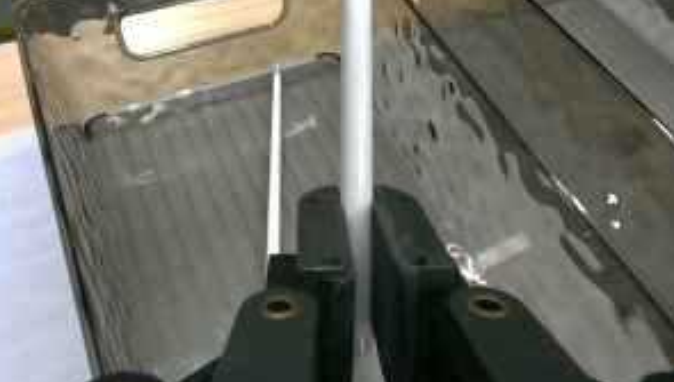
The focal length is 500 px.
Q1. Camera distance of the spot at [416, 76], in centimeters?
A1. 22.7

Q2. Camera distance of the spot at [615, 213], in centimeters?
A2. 22.0

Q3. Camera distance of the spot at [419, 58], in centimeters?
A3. 22.0

